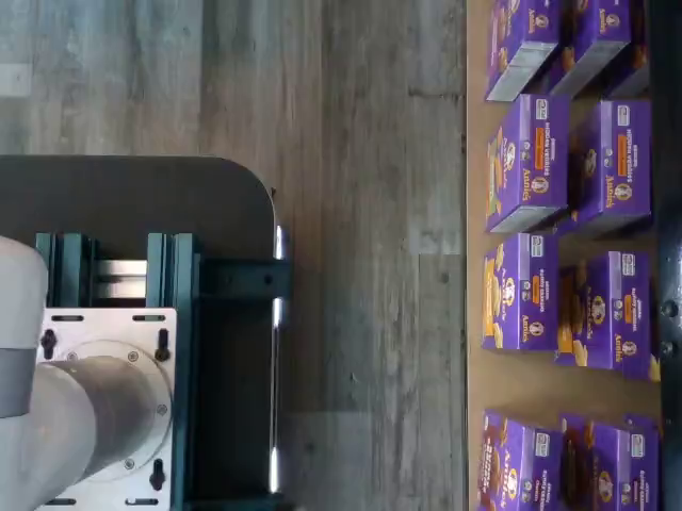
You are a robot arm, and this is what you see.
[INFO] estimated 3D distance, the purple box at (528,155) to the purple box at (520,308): 18.1 cm
